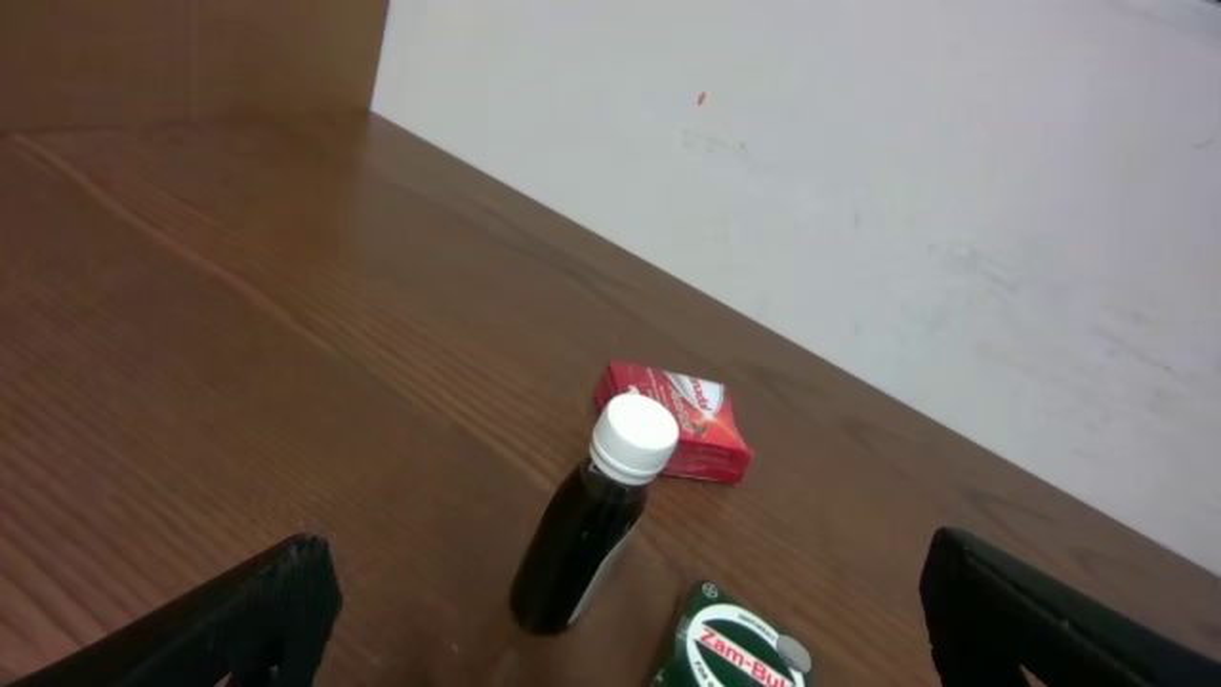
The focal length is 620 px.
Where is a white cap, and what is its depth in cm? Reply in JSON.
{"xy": [634, 441], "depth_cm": 21.7}
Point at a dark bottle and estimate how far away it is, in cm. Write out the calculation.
Pixel: (596, 508)
Opposite edges: (554, 495), (626, 534)
Span in the image = √((626 - 554)² + (534 - 495)²) = 82 px
Physical span ≈ 3.1 cm
Depth = focal length · physical span / span in the image = 620 · 3.1 / 82 = 23.4 cm
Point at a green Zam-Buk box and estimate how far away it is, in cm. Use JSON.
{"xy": [731, 651], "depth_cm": 26.3}
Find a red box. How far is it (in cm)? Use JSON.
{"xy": [710, 457], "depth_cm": 37.7}
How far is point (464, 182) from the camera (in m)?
0.650
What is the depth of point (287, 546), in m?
0.086
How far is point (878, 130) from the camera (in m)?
0.530
